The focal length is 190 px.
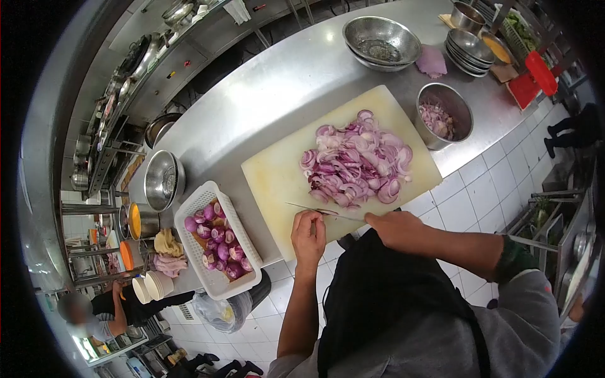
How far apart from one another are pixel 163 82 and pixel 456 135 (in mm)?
2092

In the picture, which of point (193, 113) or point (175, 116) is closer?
point (193, 113)

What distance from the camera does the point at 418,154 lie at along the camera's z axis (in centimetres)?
42.0

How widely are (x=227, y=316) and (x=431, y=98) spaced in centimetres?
149.8

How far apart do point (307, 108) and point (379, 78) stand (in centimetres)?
25.0

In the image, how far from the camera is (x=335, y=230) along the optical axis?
472 mm

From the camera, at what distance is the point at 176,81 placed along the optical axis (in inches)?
49.00

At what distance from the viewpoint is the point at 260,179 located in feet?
1.686

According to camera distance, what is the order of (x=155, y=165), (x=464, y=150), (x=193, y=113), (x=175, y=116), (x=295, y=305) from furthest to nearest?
(x=175, y=116) > (x=193, y=113) > (x=155, y=165) > (x=464, y=150) > (x=295, y=305)

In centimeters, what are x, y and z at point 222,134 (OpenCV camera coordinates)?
(-32.3, -19.9, 60.4)

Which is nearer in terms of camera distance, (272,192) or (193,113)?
(272,192)

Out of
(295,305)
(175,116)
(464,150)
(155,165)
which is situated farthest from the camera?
(175,116)

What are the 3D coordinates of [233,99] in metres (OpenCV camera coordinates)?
(-0.297, -0.335, 0.605)

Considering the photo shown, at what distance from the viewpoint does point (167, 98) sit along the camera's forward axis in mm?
1385

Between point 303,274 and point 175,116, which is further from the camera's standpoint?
point 175,116

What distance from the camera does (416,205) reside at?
127.2 cm

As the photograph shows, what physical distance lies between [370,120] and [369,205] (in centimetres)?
21.2

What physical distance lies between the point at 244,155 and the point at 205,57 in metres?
1.400

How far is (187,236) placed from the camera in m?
0.543

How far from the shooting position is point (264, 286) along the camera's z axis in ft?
4.448

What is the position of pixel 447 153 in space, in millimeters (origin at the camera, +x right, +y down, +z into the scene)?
(373, -106, 444)

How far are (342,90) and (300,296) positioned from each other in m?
0.572

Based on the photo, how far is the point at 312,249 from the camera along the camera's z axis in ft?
1.340
